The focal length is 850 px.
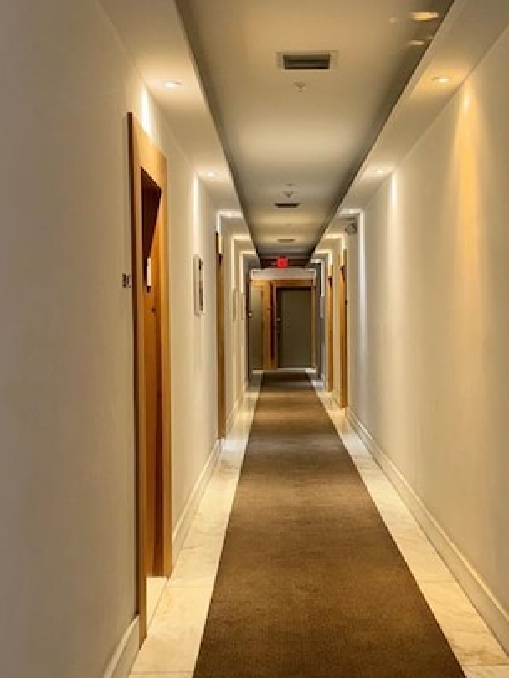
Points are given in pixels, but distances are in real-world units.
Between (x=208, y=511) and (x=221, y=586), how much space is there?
1.77 m

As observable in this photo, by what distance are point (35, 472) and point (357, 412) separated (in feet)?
28.2

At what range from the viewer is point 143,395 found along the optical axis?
3.92 m

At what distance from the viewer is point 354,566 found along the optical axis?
15.7 feet

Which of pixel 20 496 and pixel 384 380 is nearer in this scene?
pixel 20 496

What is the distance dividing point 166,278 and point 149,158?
0.87 m

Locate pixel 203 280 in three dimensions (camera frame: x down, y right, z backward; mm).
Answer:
(-496, -427, -7228)

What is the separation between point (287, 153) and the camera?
23.2 feet

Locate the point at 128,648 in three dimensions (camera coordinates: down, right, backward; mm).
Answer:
(1204, -488, -3332)

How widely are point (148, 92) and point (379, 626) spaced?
277 centimetres

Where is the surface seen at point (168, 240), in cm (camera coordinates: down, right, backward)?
(-58, -50, -499)

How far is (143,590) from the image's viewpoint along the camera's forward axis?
3689 millimetres

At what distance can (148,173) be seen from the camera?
3.99 m

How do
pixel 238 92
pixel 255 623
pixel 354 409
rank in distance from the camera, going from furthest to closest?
1. pixel 354 409
2. pixel 238 92
3. pixel 255 623

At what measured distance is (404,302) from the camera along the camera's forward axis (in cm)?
647

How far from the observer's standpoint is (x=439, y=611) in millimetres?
3999

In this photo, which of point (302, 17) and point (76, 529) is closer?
point (76, 529)

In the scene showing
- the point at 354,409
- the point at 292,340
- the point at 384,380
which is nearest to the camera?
the point at 384,380

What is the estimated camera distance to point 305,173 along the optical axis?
802 cm

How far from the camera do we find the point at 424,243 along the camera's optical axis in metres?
5.56

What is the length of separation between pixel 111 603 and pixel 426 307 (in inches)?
124

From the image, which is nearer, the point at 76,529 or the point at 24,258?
the point at 24,258

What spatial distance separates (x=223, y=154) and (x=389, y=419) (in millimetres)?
2837
